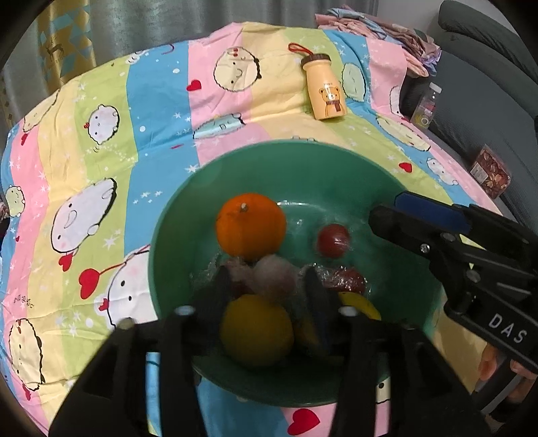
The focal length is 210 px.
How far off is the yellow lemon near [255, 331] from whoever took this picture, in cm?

11.5

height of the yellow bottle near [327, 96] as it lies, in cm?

12.3

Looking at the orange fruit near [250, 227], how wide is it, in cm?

6.1

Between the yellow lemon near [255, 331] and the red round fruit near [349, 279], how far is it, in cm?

8.4

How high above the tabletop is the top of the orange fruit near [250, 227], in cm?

4.9

